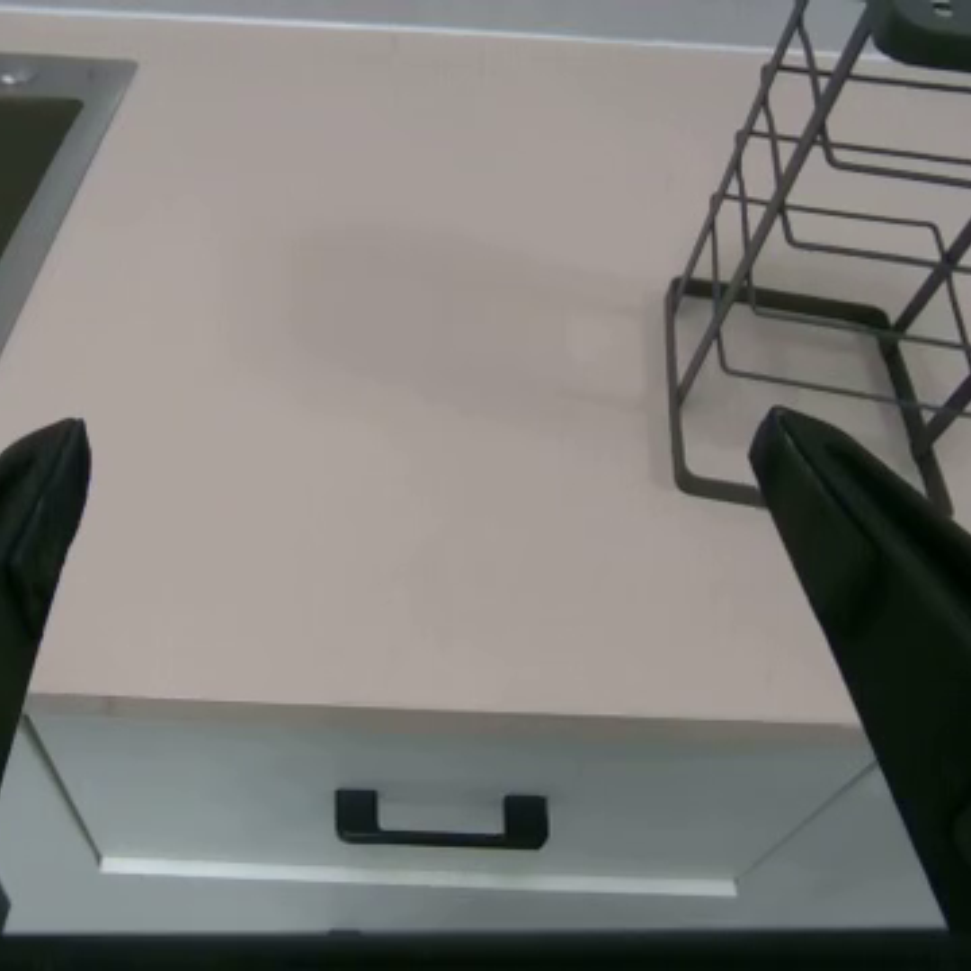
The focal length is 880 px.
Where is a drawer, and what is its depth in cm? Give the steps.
Location: (675, 805)
Endpoints: (68, 786), (809, 816)
Apparent size = sqrt((809 - 68)^2 + (816 - 786)^2) = 742 px
Actual size: about 35.1 cm
Depth = focal length * actual size / apparent size = 880 * 35.1 / 742 = 41.6 cm
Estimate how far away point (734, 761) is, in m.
0.363
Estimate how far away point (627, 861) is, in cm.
48.0
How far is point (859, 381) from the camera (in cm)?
44.5
